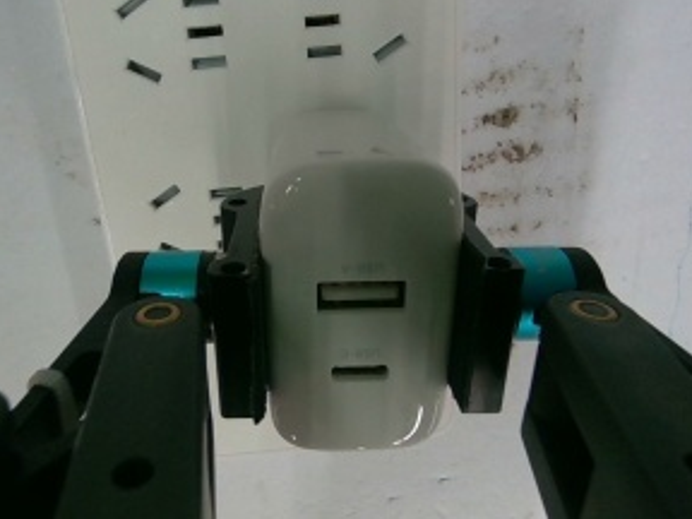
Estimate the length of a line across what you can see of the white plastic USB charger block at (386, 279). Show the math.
Physical size ≈ 3.0 cm
Opposite edges: (270, 279), (455, 279)
Apparent size = 455 − 270 = 185 px
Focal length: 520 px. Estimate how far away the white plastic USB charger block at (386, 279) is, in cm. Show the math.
Depth = focal length × physical size ÷ apparent size = 520 × 3.0 ÷ 185 = 8.4 cm
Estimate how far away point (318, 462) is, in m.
0.18
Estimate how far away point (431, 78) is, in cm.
11.6
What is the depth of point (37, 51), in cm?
13.7
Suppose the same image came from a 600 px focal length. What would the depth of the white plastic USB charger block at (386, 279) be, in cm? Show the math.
Depth = focal length × physical size ÷ apparent size = 600 × 3.0 ÷ 185 = 9.7 cm
